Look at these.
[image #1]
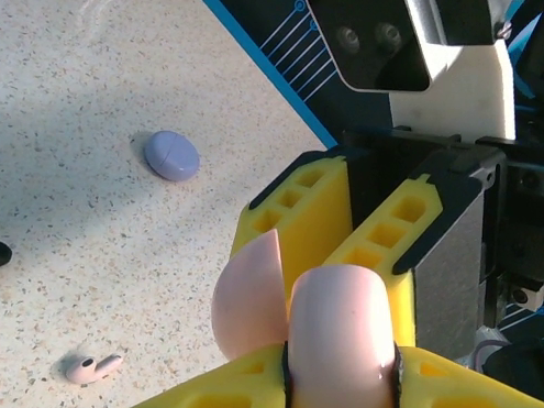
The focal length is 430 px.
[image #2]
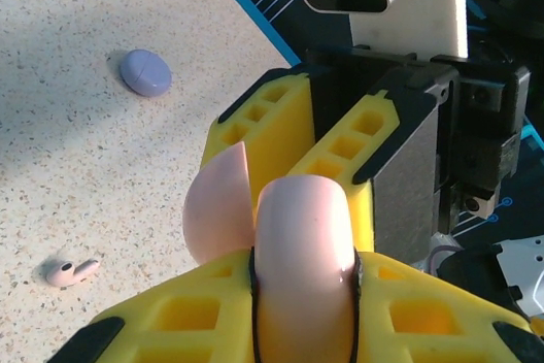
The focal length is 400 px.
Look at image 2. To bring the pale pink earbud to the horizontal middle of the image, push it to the right.
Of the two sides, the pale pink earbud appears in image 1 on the left.
